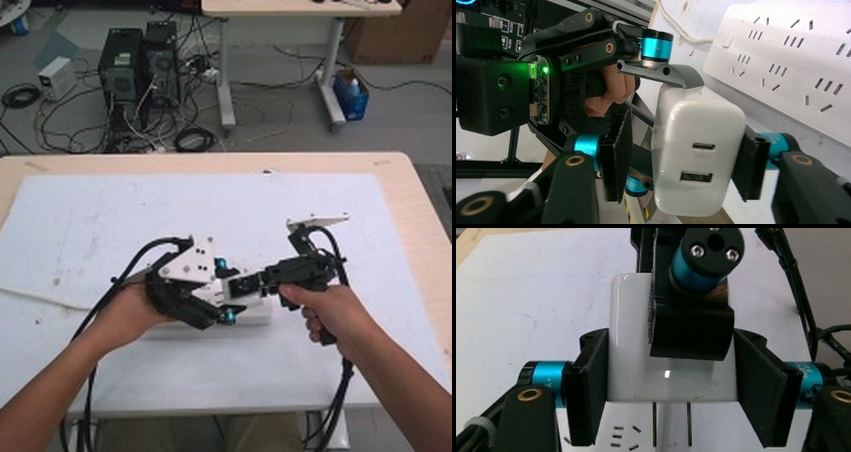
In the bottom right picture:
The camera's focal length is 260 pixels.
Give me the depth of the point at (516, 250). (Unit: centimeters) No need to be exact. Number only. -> 42
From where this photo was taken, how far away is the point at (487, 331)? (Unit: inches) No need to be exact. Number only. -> 13
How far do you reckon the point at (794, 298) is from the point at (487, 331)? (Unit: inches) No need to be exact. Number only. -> 14
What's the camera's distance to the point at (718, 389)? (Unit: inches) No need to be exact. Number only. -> 4
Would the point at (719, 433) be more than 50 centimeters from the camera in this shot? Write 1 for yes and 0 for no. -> 0
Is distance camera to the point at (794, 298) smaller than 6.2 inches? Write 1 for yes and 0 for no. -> 0
